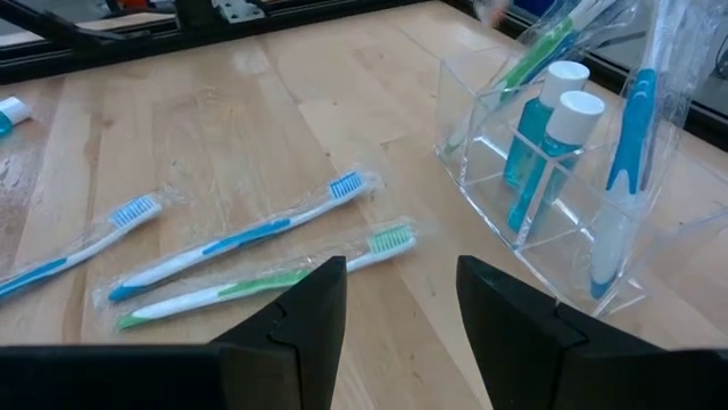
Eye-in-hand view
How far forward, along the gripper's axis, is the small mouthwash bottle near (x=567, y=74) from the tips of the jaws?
Looks like 125 millimeters.

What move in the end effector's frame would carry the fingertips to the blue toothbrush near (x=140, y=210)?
In the end effector's own frame, reaching the blue toothbrush near (x=140, y=210) takes a move of 174 millimeters to the left, 39 millimeters down and 150 millimeters forward.

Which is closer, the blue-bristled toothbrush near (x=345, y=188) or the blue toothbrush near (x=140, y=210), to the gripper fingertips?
The blue-bristled toothbrush is the closer one.

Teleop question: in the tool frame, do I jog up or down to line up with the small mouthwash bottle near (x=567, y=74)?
For pointing at the small mouthwash bottle near (x=567, y=74), the required vertical shift in the gripper frame is up.

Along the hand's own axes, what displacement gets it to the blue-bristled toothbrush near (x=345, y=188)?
You'd move 26 millimeters to the left, 27 millimeters down and 163 millimeters forward.

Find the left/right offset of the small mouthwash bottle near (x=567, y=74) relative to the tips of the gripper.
Around 104 millimeters to the right.

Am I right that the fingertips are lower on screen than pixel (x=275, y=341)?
No.

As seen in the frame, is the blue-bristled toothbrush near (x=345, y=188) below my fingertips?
No.

